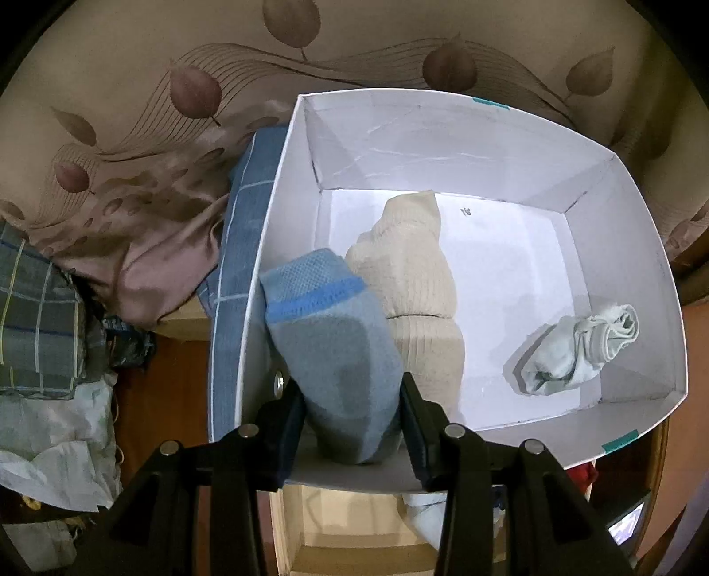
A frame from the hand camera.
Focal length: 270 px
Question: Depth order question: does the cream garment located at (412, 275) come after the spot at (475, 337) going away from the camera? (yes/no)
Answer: no

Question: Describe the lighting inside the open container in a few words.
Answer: Fairly bright, with soft shadows

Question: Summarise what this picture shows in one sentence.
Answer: A black gripper holds a folded blue knitted item over a white box containing a cream knitted item and a small rolled pale cloth, with a leaf-patterned curtain behind.

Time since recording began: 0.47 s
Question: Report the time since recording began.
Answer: The time since recording began is 0.47 s.

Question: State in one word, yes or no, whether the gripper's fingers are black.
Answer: Yes

